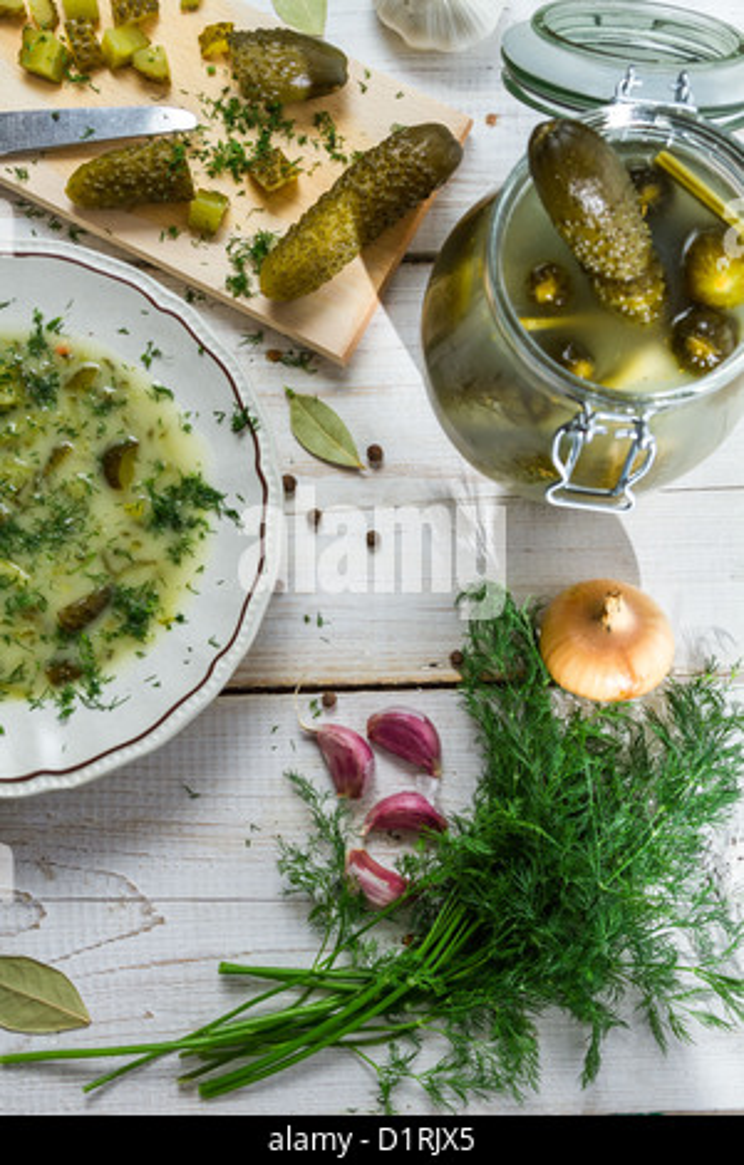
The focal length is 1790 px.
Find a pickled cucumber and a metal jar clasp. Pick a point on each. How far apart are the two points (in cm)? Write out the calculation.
Pickled cucumber: pixel (598, 216), depth ≈ 61.6 cm
Metal jar clasp: pixel (581, 439), depth ≈ 64.5 cm
Difference across the image ≈ 7.4 cm
Depth difference = 64.5 − 61.6 = 2.9 cm
Distance = √(difference across the image² + depth difference²) = √(7.4² + 2.9²) = 7.9 cm
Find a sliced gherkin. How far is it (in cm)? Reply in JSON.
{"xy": [360, 209], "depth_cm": 79.0}
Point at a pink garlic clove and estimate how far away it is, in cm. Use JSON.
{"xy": [405, 814], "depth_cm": 81.0}
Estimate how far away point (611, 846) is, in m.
0.775
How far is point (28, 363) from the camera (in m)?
0.809
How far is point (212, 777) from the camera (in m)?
0.823
